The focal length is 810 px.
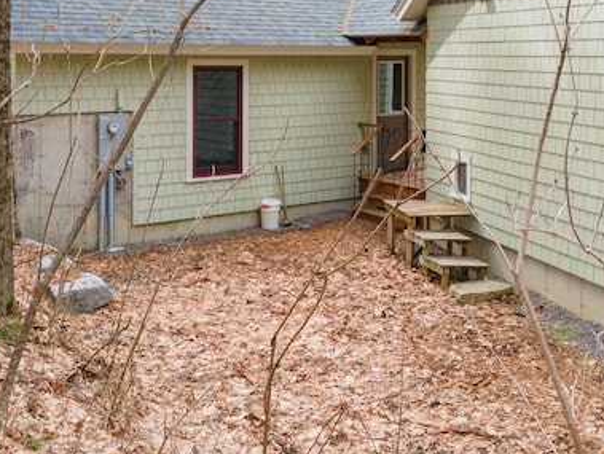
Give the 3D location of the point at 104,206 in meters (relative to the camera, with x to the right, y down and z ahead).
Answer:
(-2.83, -0.30, 11.60)

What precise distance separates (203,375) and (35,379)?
1534mm

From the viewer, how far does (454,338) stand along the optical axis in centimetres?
821

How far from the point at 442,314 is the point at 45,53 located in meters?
6.07

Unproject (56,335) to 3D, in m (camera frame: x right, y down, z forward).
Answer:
(-2.08, 0.92, 6.90)

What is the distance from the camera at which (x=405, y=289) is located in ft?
32.3

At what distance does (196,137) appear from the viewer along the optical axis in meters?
12.5

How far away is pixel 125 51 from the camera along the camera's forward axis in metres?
11.2

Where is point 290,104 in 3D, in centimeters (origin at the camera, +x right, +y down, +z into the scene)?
(-19, -206, 1347)

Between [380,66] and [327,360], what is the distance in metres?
8.27

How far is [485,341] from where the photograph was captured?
7919 millimetres

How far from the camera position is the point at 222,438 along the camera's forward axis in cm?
571

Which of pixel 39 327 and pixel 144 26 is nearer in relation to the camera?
pixel 39 327

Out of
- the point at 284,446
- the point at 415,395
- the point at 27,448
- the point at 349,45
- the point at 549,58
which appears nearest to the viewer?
the point at 27,448

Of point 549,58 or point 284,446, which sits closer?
point 284,446

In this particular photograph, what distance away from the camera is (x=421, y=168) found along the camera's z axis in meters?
13.9

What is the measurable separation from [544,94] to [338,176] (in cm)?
581

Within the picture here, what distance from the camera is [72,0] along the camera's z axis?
11393 millimetres

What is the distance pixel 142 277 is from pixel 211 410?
428cm

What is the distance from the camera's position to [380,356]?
25.1ft

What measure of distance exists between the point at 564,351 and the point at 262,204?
21.3ft

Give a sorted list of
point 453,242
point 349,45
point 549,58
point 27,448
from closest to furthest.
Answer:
point 27,448
point 549,58
point 453,242
point 349,45
